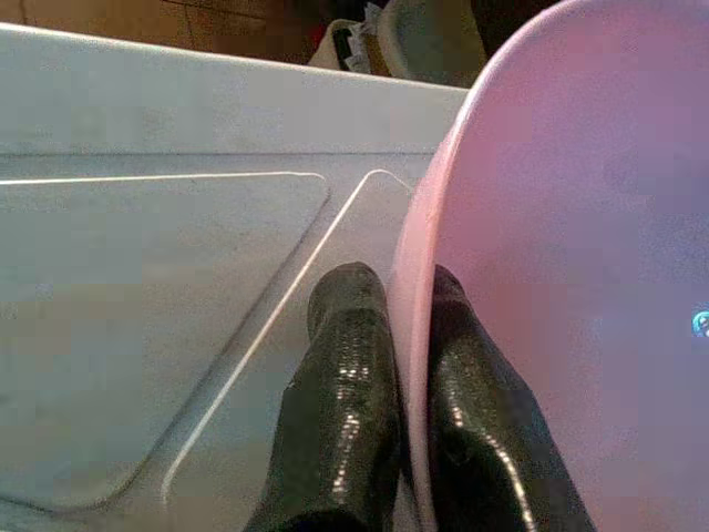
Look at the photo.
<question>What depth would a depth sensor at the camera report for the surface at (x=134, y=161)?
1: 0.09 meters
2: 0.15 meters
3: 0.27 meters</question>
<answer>1</answer>
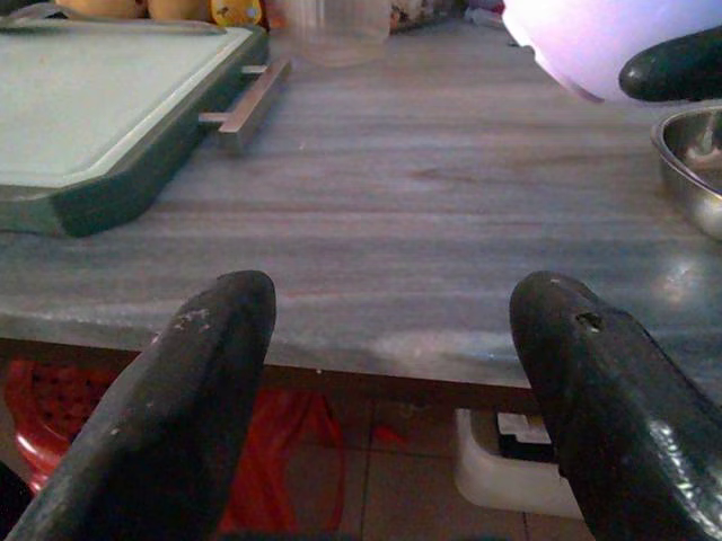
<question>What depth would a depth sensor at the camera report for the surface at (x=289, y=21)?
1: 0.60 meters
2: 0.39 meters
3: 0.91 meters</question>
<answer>2</answer>
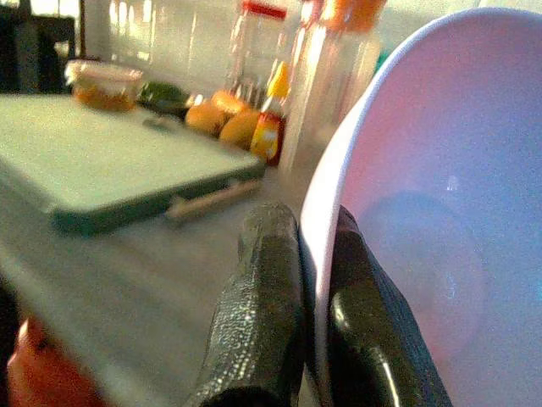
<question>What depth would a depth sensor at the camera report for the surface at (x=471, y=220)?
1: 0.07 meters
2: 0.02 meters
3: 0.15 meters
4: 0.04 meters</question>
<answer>3</answer>
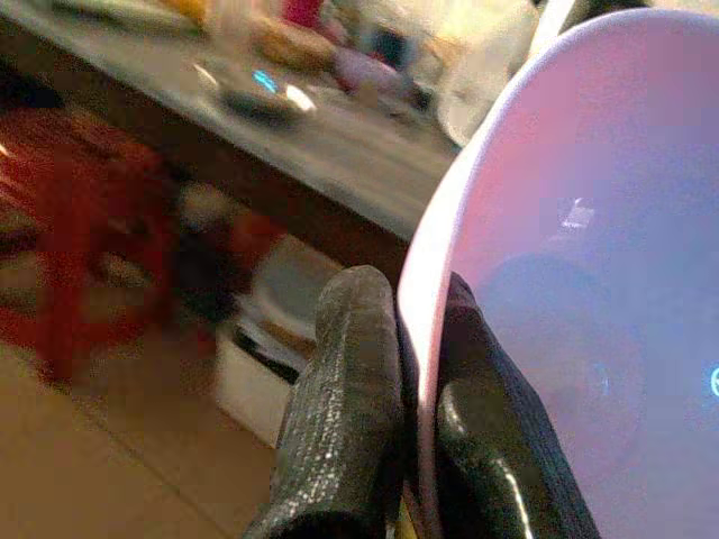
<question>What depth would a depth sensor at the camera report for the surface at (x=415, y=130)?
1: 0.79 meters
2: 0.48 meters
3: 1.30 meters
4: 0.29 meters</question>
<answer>1</answer>
